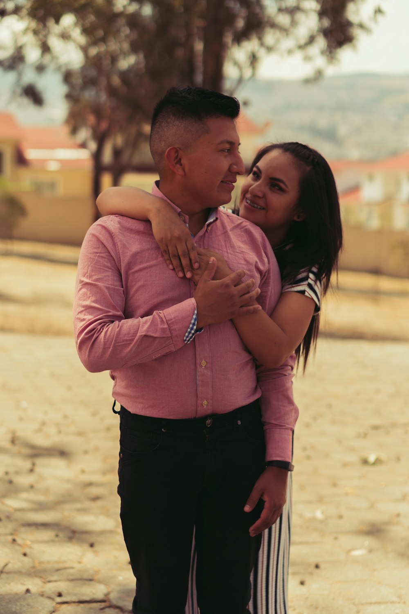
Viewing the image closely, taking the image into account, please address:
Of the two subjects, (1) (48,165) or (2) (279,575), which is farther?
(1) (48,165)

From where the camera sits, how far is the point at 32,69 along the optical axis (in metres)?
13.8

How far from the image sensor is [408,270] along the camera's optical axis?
2370 centimetres

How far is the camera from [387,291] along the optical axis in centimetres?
2159

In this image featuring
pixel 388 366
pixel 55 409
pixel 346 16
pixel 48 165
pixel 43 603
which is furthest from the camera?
pixel 48 165

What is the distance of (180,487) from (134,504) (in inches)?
6.8

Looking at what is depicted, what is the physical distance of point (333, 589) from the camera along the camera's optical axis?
12.4ft

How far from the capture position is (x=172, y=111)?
2.28 metres

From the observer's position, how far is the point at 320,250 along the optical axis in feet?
8.51

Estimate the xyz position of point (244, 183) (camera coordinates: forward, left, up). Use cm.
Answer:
(280, -15, 47)

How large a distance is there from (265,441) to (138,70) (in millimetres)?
16726

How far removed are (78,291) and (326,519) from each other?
10.1 feet

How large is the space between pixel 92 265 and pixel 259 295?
0.56m

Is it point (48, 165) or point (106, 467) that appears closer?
point (106, 467)

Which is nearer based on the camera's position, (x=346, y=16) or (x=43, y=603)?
(x=43, y=603)

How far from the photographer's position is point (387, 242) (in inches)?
948

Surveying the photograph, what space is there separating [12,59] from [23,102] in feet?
7.34

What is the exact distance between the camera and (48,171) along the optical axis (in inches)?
1756

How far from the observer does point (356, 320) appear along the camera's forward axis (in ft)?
50.3

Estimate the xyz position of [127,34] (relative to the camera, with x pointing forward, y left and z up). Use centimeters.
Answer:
(1446, 152, 541)

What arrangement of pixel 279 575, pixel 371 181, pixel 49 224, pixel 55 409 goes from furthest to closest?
pixel 371 181 > pixel 49 224 > pixel 55 409 > pixel 279 575

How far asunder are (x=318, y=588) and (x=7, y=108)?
9918 mm

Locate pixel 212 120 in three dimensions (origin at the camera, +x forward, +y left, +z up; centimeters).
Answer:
(224, -2, 57)
